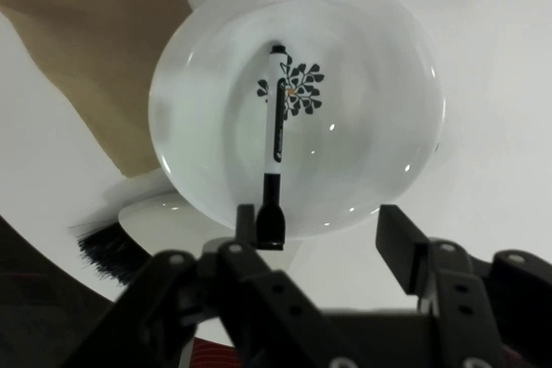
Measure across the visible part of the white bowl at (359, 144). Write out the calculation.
True span ≈ 14.8 cm
Opposite edges: (149, 119), (442, 119)
Span in pixels = 442 − 149 = 293 px
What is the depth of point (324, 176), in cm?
24.9
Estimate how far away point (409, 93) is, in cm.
20.5
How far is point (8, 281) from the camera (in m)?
1.550
